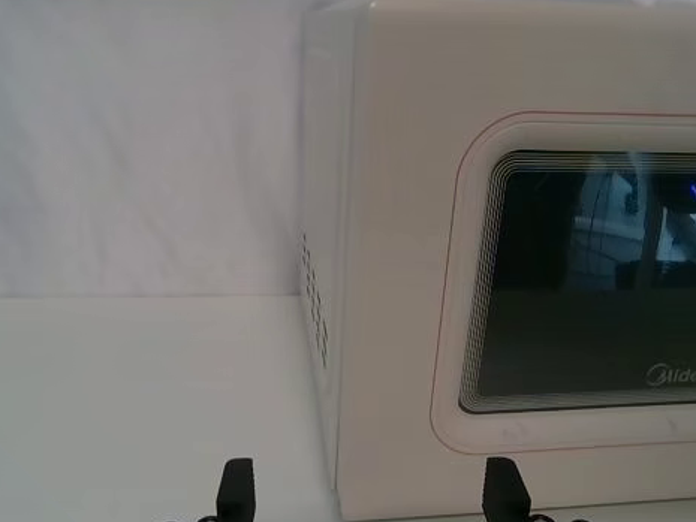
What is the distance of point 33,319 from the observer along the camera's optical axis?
49.8 centimetres

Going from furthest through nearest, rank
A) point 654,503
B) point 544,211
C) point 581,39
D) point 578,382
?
1. point 654,503
2. point 578,382
3. point 544,211
4. point 581,39

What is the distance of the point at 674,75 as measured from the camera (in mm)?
223

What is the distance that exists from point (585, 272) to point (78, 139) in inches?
16.65

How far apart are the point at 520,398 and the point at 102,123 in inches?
15.88

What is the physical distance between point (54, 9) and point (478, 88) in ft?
1.285

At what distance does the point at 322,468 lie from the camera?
34.9cm

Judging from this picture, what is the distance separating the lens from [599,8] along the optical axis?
8.47 inches

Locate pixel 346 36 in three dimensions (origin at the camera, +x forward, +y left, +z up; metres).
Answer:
(0.237, 0.001, 0.089)

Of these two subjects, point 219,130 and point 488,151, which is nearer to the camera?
point 488,151

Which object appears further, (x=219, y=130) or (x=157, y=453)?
(x=219, y=130)

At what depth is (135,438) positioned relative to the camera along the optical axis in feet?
1.197

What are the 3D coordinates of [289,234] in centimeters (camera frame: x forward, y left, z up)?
(55.7, 5.5, 2.5)

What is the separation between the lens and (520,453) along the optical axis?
28.6cm

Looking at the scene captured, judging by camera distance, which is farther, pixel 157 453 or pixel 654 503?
pixel 157 453

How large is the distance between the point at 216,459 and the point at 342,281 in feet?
0.552

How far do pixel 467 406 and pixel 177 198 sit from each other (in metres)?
0.351

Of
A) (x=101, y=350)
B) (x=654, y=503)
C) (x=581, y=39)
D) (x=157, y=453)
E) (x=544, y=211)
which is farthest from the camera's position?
(x=101, y=350)

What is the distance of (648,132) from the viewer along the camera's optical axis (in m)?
0.233

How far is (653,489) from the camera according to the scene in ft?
1.014

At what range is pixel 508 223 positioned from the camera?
0.244 metres

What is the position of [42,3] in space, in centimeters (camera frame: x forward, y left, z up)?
(45.7, 23.8, 20.0)

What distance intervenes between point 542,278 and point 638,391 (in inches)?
3.39
